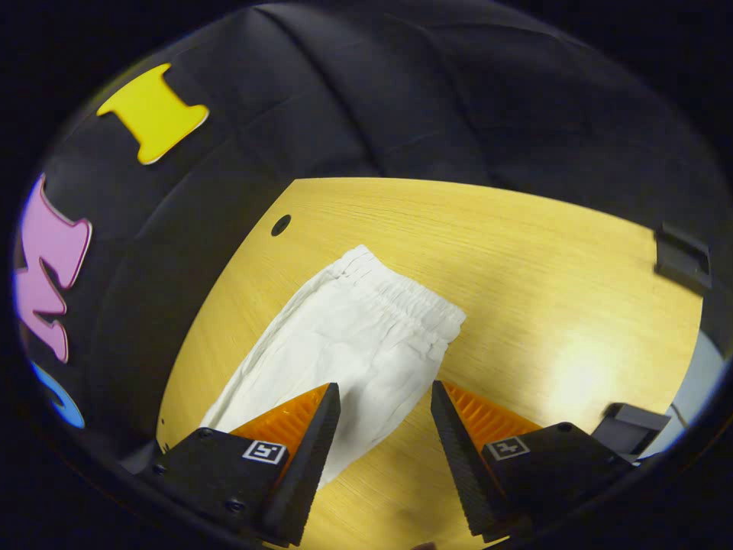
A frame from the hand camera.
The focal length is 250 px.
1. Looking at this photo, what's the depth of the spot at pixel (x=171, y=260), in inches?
15.3 inches
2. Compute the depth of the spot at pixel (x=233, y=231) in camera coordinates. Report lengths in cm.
48.4 centimetres
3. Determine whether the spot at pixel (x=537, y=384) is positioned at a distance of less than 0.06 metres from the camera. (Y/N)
N
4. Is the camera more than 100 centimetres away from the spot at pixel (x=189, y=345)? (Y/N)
N
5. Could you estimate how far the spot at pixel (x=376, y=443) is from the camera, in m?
0.164 metres
